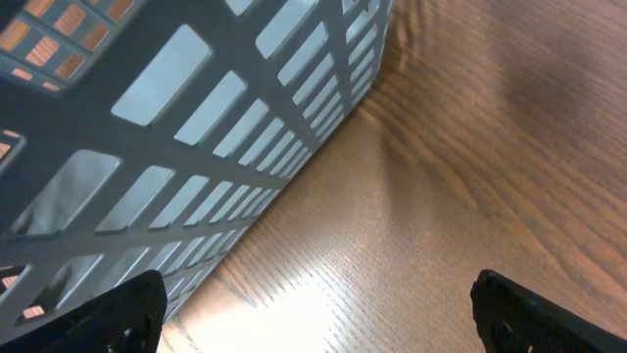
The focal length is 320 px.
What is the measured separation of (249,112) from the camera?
114 mm

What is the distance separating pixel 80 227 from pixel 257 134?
0.220ft

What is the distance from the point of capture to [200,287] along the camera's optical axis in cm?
28.4

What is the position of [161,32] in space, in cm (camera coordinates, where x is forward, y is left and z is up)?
(6.4, 3.1, 2.9)

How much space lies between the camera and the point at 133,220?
0.10m

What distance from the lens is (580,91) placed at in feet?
0.81

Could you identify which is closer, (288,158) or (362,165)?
(288,158)

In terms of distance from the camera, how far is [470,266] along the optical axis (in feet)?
0.80

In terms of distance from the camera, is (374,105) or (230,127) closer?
(230,127)

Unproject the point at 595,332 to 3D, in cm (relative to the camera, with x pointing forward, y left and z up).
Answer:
(6.0, -5.3, -3.0)

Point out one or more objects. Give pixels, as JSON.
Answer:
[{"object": "grey basket", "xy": [196, 118]}]

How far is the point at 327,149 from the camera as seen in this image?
0.28 metres

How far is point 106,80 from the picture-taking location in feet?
0.20

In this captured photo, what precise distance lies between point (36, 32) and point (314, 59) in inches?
10.86

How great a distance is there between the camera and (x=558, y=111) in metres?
0.25

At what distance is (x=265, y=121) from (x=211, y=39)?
5.4cm

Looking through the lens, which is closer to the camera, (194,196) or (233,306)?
(194,196)

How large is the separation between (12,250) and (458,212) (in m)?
0.26
